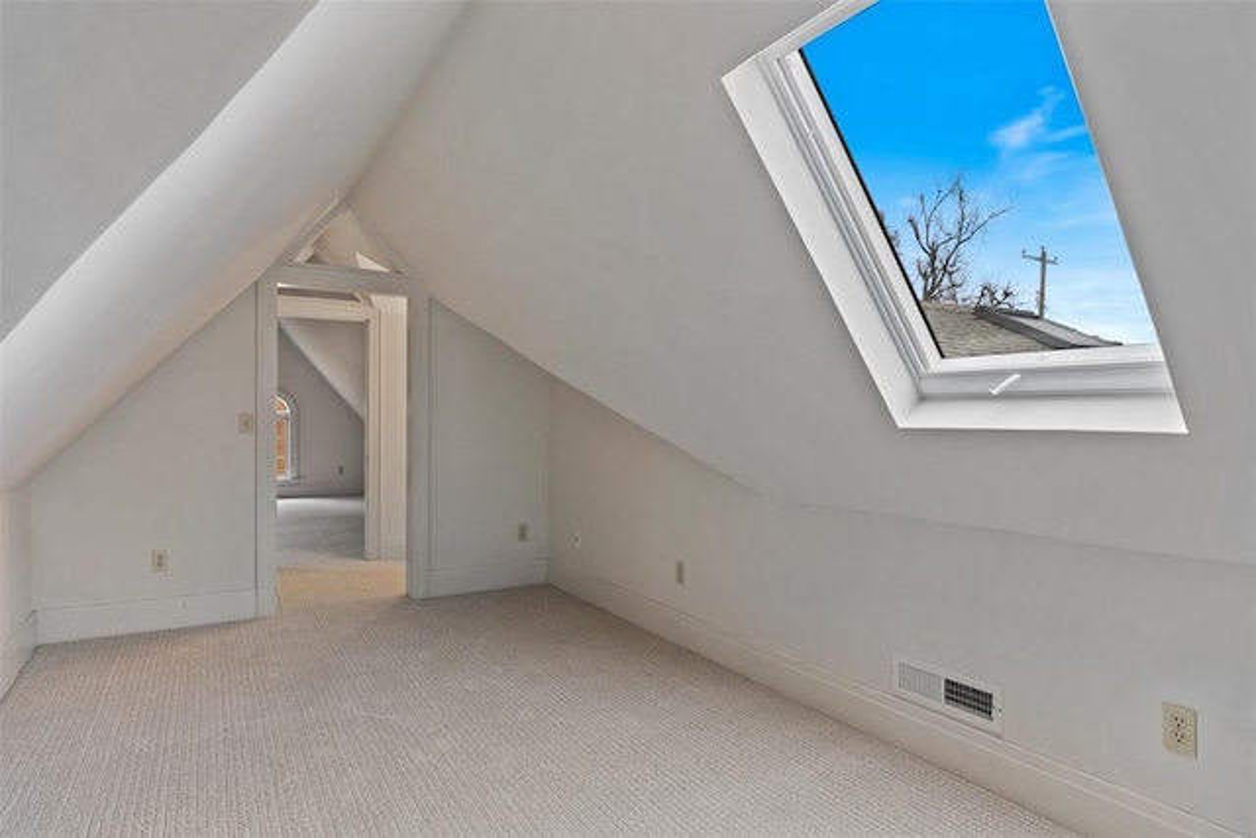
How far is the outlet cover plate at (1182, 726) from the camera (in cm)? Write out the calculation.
Edges: (1180, 704), (1180, 755)
True size ≈ 12.6 cm
Size in pixels = 755 − 704 = 51 px
Focal length ≈ 790 px
Distance from the camera = focal length × true size / size in pixels = 790 × 12.6 / 51 = 195.2 cm
